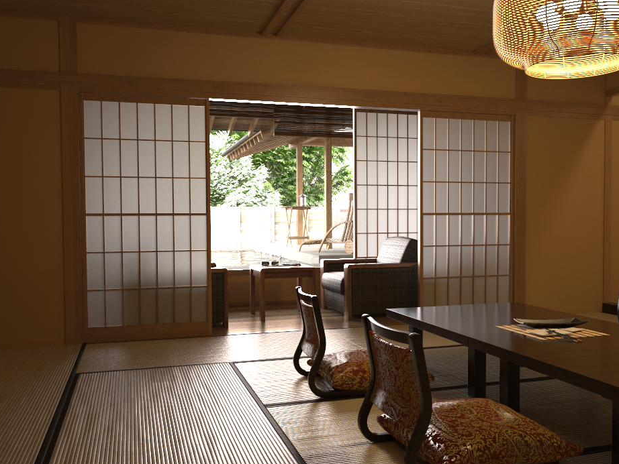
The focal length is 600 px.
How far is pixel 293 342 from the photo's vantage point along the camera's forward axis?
15.0ft

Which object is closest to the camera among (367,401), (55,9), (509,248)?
(367,401)

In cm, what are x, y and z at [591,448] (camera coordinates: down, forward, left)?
(89, 241, -115)

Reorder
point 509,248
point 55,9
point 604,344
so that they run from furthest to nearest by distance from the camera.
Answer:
point 509,248 > point 55,9 > point 604,344

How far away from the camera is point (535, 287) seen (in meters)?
5.77

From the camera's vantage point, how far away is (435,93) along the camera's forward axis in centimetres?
543

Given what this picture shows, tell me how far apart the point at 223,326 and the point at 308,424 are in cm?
272

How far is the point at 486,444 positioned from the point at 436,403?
417 mm

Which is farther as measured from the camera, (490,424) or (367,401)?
(367,401)

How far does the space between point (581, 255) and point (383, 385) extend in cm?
432

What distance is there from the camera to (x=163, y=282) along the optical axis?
7.47 meters

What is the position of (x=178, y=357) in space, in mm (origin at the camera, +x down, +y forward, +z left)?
(869, 4098, 901)

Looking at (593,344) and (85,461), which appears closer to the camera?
(85,461)

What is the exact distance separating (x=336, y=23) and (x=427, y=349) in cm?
262

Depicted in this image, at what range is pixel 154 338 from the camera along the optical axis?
15.6 feet

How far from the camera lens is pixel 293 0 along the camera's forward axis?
4.24 m

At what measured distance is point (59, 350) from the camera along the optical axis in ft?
14.3

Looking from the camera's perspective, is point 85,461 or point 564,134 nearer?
point 85,461

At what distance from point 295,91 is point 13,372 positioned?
2996 mm

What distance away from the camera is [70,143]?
4546 millimetres

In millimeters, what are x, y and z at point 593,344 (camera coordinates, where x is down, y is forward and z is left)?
(523, 2750, -1318)

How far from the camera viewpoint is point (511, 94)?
5655 mm

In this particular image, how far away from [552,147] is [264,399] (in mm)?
4112
